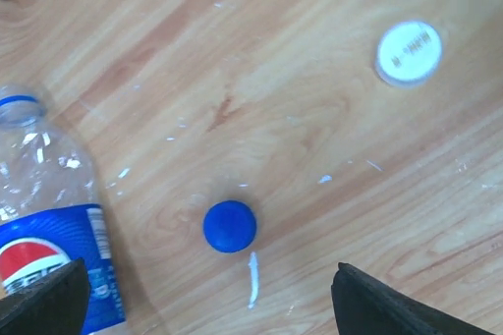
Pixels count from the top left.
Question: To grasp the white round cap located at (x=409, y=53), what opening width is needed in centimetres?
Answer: 3 centimeters.

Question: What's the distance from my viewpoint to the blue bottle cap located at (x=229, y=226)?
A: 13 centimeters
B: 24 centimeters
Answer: B

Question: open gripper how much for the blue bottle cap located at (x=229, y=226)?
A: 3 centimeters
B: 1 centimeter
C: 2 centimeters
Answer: A

